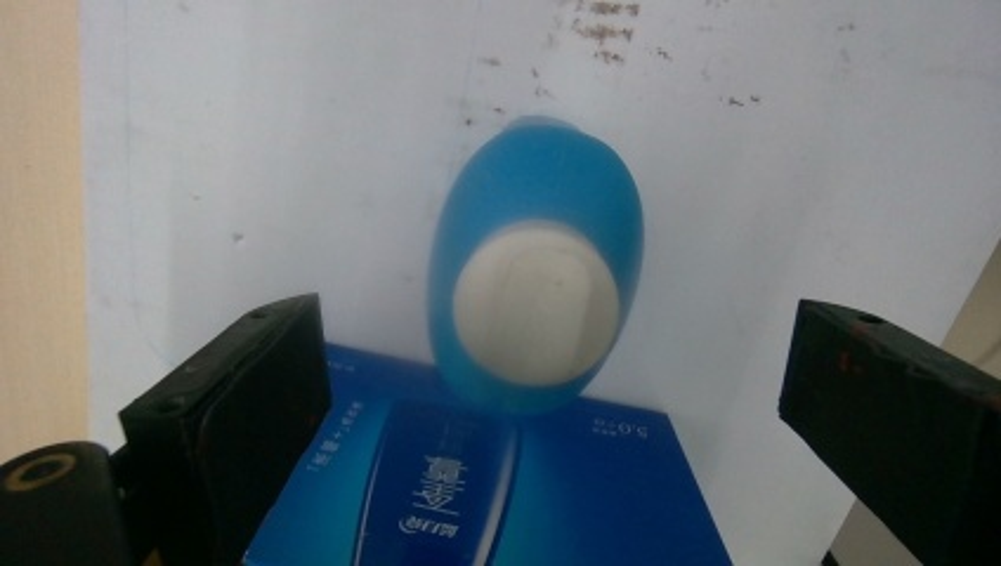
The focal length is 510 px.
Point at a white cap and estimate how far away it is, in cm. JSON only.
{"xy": [537, 303], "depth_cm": 9.4}
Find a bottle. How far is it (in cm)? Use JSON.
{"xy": [537, 201], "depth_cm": 11.3}
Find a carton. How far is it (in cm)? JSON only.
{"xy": [496, 484], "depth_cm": 22.5}
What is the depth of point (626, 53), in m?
0.259
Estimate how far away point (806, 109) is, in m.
0.265
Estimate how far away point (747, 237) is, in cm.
28.6
